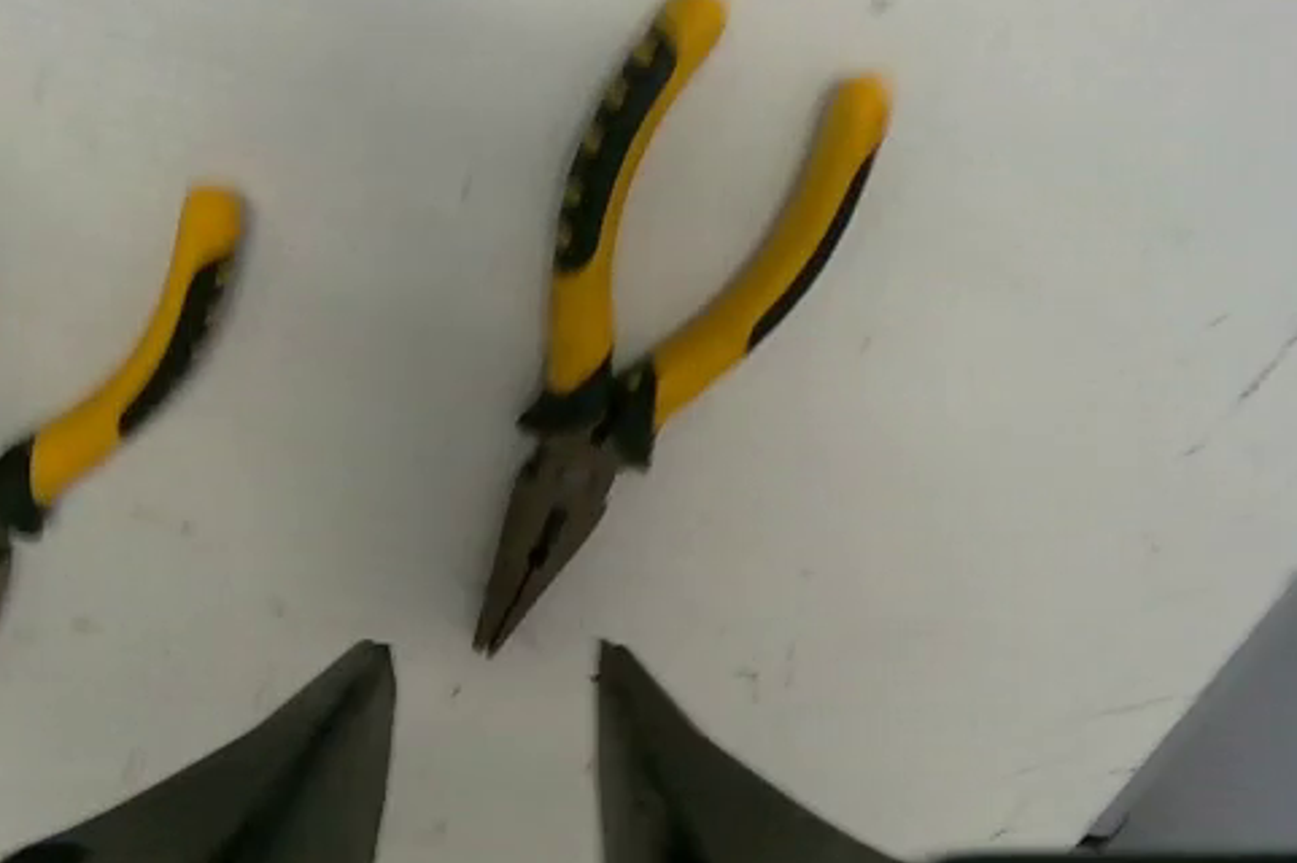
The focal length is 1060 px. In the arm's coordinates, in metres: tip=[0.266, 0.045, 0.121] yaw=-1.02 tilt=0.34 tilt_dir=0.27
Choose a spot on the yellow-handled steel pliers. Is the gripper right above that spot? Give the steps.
Yellow-handled steel pliers: pixel (594, 422)
Where the gripper would land: (465, 367)
Error right in the image ≈ 0.028 m
Error up in the image ≈ -0.010 m
Image right, in the arm's axes = (cos(yaw), sin(yaw)) = (cos(-1.02), sin(-1.02)) = (0.523, -0.852)
Image up, in the arm's axes = (-sin(yaw), cos(yaw)) = (0.852, 0.523)
Move = error right * image right + error up * image up = 0.028 * (0.523, -0.852) + (-0.010) * (0.852, 0.523) = (0.006, -0.029) m
Goal = tip + move = (0.266, 0.045) + (0.006, -0.029) = (0.272, 0.016) m
Length of the move = sqrt(0.006^2 + (-0.029)^2) = 0.030 m
Lined up (within 0.02 m)? 0.030 >= 0.02, so no
